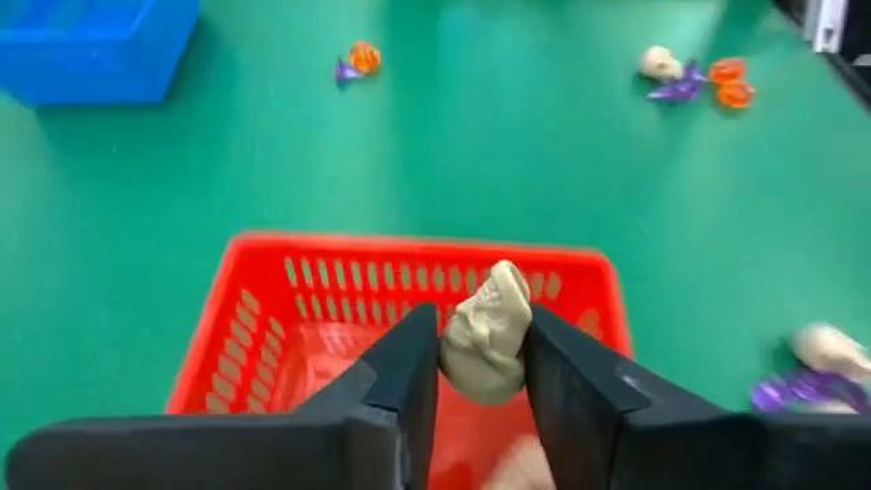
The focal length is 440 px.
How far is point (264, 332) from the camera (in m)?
0.183
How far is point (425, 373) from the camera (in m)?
0.075
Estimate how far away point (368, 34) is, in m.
0.370
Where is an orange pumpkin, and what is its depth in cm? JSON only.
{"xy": [730, 68], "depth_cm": 35.3}
